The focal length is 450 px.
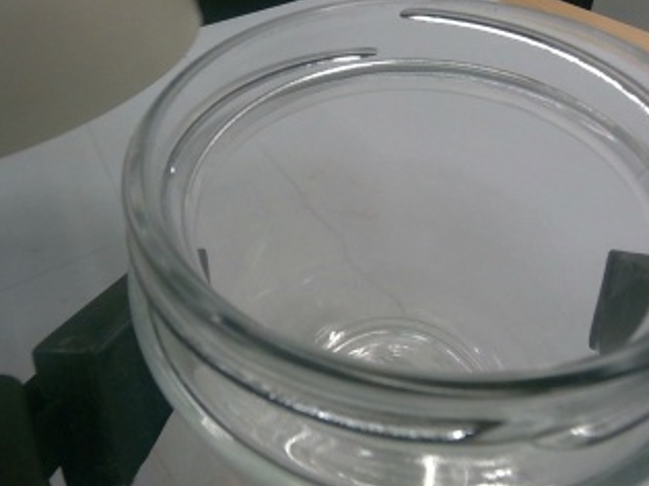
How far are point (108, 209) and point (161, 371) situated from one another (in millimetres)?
233

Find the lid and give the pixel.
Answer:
(40, 68)

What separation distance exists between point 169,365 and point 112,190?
0.814 ft

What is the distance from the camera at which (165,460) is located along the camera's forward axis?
17.2cm

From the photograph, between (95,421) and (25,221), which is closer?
(95,421)

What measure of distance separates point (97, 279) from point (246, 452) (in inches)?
7.97

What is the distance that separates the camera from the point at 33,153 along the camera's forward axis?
321 mm

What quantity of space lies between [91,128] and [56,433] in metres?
0.322

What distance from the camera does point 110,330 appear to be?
0.218 feet

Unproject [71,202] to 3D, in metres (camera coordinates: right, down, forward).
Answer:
(-0.152, -0.024, 0.282)

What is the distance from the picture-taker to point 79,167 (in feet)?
1.002

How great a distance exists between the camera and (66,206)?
0.280 metres

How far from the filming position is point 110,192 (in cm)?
28.7

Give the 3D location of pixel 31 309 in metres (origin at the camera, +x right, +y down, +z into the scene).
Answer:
(-0.142, 0.033, 0.229)

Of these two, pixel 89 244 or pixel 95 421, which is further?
pixel 89 244

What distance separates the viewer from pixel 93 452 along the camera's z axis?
0.218ft

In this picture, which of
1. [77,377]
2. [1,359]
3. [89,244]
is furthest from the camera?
[89,244]

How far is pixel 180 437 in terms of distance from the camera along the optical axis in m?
0.177
